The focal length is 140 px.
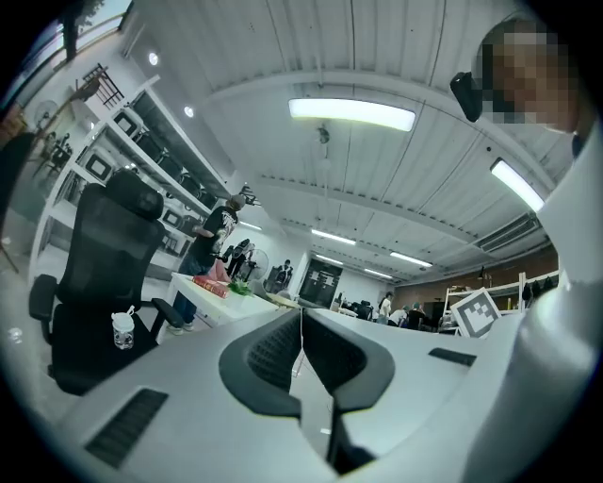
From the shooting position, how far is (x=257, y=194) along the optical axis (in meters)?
3.447

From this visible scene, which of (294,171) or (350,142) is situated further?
(294,171)

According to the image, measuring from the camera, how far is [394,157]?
5.150ft

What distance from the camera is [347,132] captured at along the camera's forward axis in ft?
5.054

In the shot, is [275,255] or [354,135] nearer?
[354,135]

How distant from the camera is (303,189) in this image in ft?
9.184

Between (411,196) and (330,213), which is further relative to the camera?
(330,213)

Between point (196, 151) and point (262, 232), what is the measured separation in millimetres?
4486

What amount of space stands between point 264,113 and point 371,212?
269.5cm

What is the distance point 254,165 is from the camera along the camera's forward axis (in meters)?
2.831

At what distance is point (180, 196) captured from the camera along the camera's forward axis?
4.972ft

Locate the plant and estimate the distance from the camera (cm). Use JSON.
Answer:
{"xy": [241, 287], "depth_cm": 82.2}

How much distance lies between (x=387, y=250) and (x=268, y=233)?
4382 mm

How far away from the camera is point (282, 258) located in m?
5.220

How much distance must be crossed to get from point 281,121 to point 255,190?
1.905m

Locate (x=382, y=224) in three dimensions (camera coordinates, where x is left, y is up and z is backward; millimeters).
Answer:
(-1927, 346, -3073)

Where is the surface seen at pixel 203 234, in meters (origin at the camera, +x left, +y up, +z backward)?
(0.991, 0.043, -1.275)

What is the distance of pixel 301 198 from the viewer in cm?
341.8
